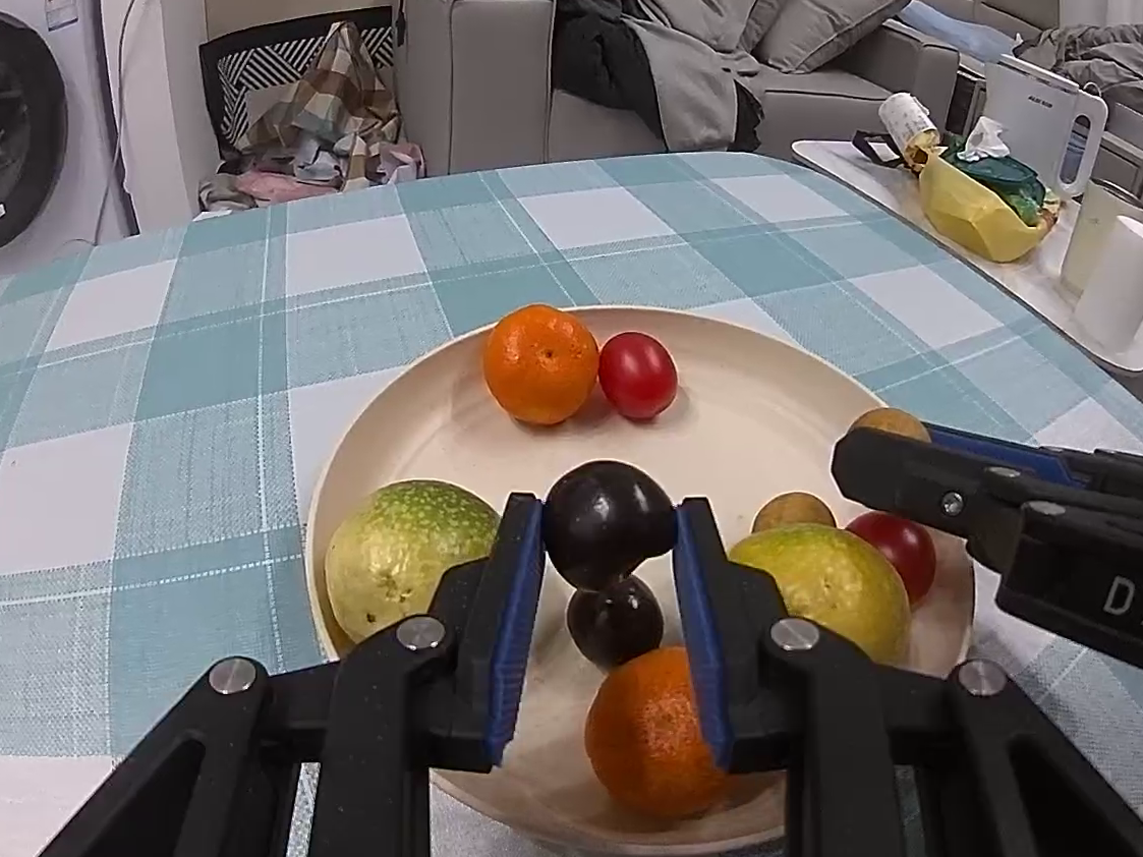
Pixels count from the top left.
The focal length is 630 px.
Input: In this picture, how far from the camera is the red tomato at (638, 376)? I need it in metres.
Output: 0.253 metres.
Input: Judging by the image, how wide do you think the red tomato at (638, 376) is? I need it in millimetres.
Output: 37 millimetres.
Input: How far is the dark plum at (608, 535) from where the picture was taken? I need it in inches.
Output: 5.0 inches.
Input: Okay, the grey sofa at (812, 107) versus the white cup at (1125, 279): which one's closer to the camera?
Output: The white cup.
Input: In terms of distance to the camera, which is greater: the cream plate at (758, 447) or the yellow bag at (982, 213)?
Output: The yellow bag.
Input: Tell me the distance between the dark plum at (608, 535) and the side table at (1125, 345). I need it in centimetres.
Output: 75.4 centimetres.
